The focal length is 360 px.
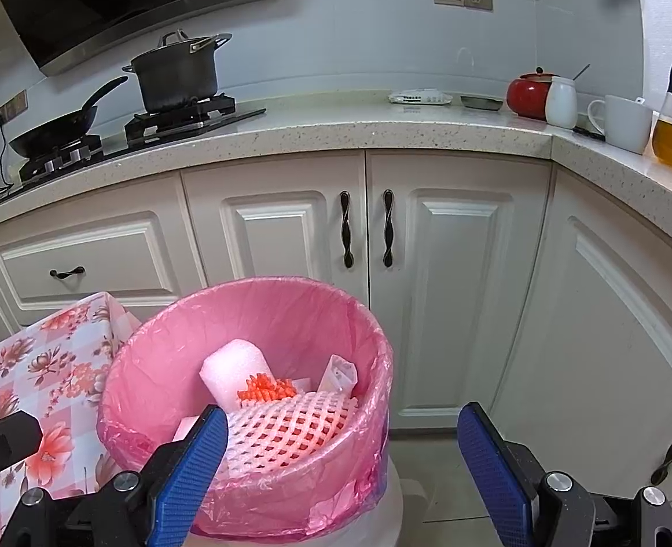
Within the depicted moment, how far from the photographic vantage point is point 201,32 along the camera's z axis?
0.87 meters

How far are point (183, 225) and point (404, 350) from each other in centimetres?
47.5

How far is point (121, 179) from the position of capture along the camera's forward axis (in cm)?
50.5

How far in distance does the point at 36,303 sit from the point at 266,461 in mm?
928

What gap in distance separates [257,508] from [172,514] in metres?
0.13

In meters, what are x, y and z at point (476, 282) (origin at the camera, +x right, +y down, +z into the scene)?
(0.244, 0.011, 0.589)

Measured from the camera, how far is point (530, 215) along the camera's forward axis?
0.51 m

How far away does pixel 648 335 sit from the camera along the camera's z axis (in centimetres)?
25.9

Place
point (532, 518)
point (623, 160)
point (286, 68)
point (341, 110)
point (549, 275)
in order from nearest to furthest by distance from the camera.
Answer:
point (532, 518) → point (623, 160) → point (549, 275) → point (341, 110) → point (286, 68)

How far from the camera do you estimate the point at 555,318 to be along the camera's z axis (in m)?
0.49

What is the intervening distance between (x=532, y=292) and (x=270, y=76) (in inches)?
35.90

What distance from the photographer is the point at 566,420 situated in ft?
1.37

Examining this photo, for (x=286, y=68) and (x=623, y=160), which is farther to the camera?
(x=286, y=68)

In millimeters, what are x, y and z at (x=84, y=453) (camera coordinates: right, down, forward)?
(-247, 164, 249)

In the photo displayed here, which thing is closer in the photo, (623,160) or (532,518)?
(532,518)

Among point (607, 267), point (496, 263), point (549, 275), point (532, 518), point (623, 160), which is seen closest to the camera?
point (532, 518)

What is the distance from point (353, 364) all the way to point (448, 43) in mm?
973

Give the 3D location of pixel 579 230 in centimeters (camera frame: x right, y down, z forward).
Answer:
(33.8, -7.1, 41.6)

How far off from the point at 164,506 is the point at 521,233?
59.4 centimetres

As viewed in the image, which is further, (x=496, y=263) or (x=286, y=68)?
(x=286, y=68)

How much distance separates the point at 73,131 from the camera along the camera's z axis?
755 mm

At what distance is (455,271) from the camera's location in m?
0.58

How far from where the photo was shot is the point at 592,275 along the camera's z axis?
14.92 inches
